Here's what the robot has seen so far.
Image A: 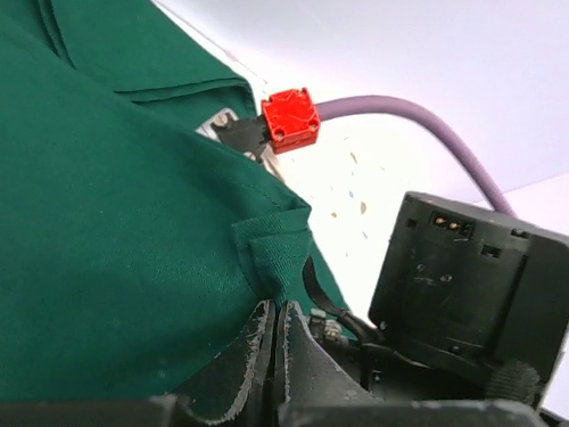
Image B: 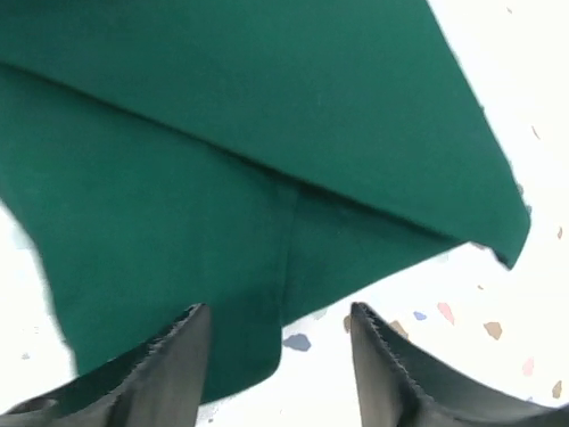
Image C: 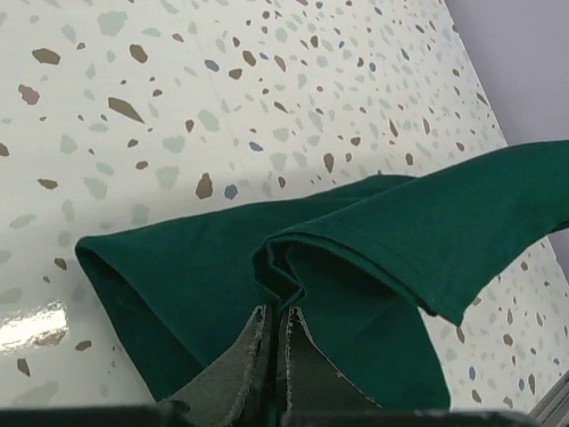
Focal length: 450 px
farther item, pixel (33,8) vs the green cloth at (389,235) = pixel (33,8)
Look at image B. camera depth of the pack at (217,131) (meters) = 0.183
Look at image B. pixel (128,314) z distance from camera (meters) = 0.153
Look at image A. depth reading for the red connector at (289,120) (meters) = 0.162
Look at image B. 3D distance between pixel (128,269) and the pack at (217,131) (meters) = 0.065
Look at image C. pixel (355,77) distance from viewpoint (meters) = 0.570
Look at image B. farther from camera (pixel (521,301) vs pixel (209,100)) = pixel (521,301)
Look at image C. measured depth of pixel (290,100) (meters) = 0.491
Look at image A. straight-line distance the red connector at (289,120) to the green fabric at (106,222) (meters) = 0.077
